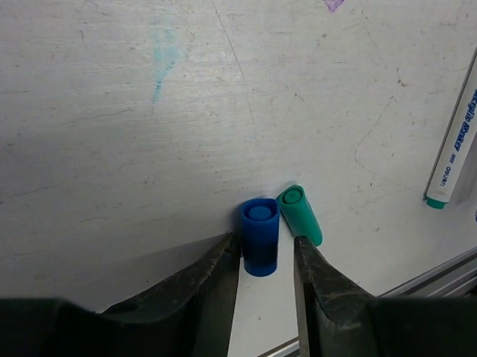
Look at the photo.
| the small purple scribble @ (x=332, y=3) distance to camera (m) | 0.119 |
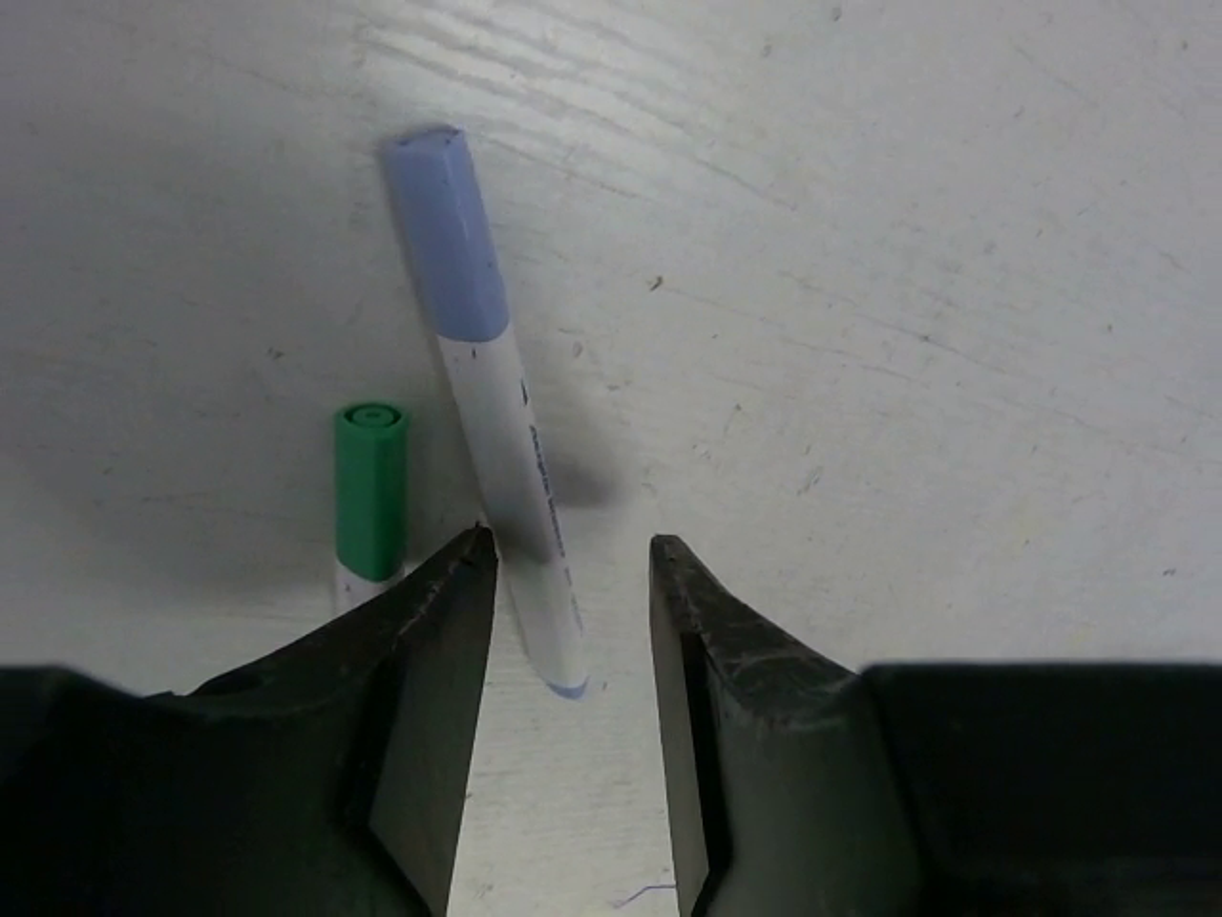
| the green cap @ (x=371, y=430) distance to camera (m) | 0.122 |
